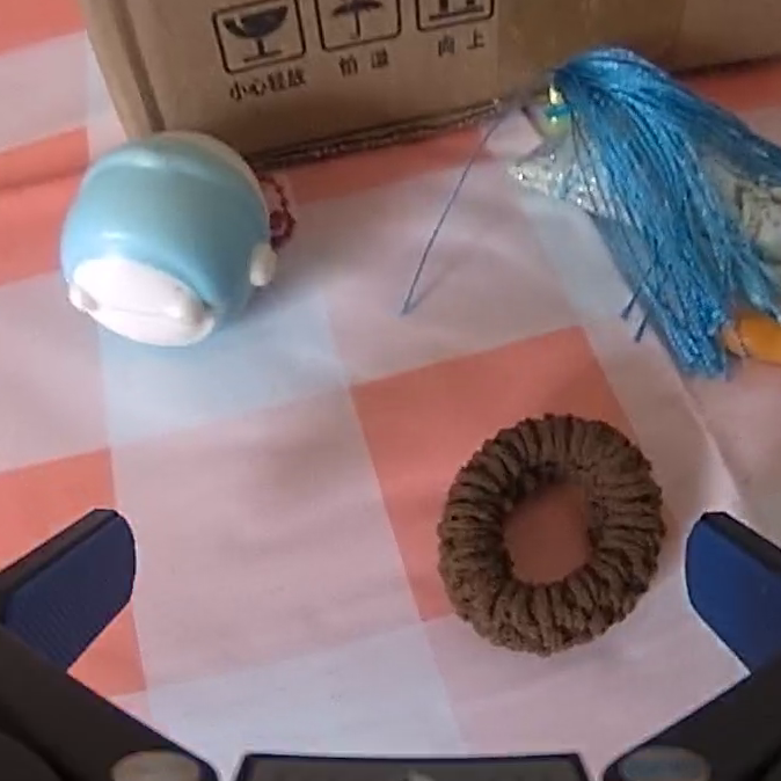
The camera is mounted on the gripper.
**Question:** For a robot that picked up the cardboard box located at 537,0, which way would it carry it to reach the round light-blue toy, left or right in the frame?
**Answer:** Left.

**Question:** Is the round light-blue toy under 5.8 cm wide?
**Answer:** Yes.

**Question:** To get to the brown hair scrunchie, must the round light-blue toy move right or left in the picture?
**Answer:** Right.

**Question:** Using the cardboard box located at 537,0 as the origin, is the brown hair scrunchie up or down along the image's vertical axis?
**Answer:** Down.

